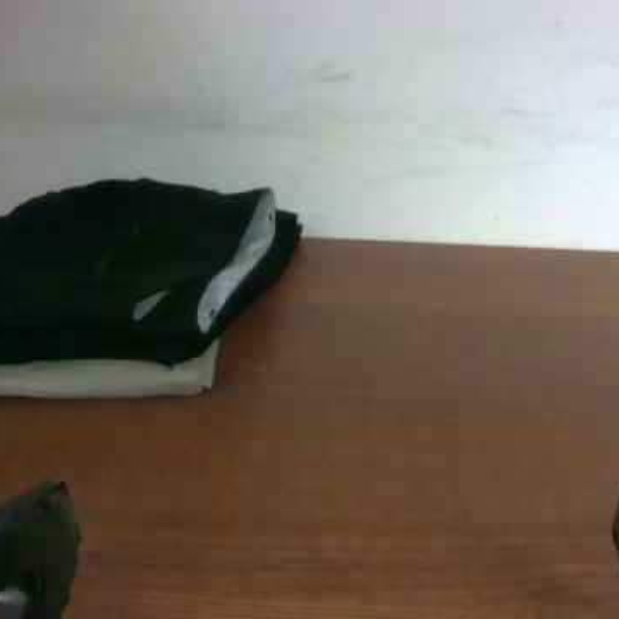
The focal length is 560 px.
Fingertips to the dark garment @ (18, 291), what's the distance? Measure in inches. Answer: Approximately 14 inches
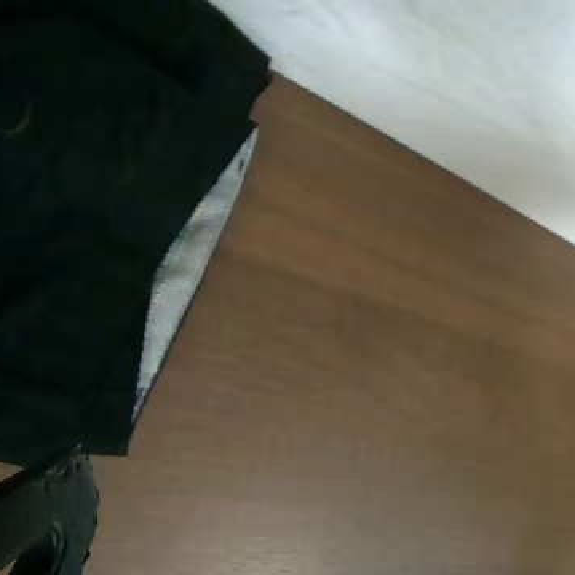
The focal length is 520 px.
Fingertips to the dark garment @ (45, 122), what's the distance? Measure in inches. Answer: Approximately 11 inches
